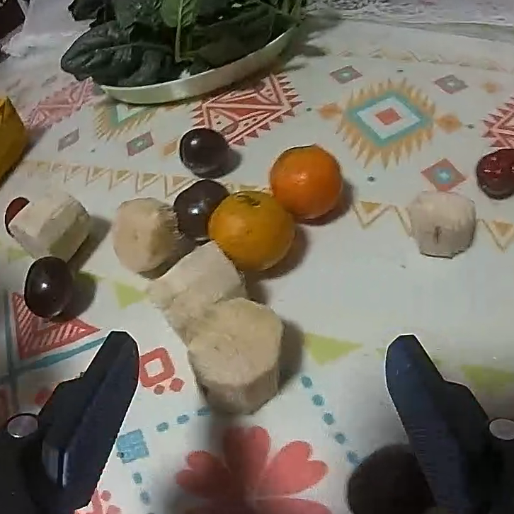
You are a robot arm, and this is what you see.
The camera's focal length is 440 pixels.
A hand sweeping in sideways from the left side of the frame would come level with which one first, the banana chunk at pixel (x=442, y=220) or the fruit at pixel (x=308, y=185)?
The fruit
Which way in the image would the banana chunk need to slide to cover the fruit at pixel (x=308, y=185), right or left?
Left
